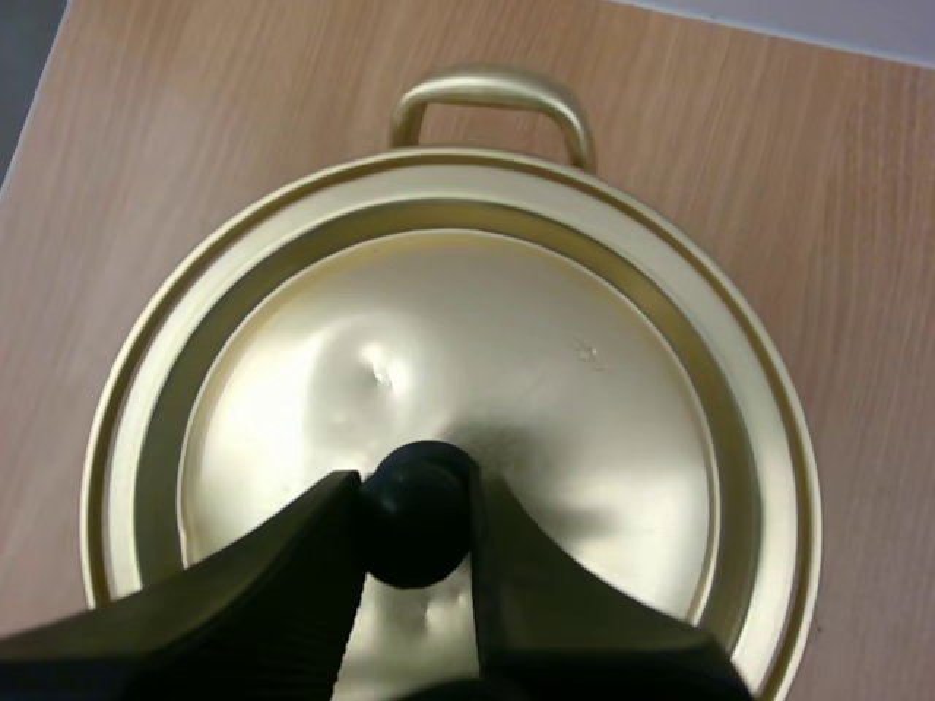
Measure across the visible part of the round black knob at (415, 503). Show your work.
Physical size ≈ 3.1 cm
Opposite edges: (409, 587), (421, 441)
Size in the image = sqrt((421 - 409)^2 + (587 - 441)^2) = 146 px
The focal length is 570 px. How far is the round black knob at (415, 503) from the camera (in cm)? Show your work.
Depth = focal length * physical size / size in the image = 570 * 3.1 / 146 = 12.1 cm
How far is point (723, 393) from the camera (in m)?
0.133
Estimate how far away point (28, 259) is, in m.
0.242
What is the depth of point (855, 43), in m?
0.210
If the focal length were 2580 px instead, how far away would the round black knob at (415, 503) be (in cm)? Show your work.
Depth = focal length * physical size / size in the image = 2580 * 3.1 / 146 = 54.8 cm
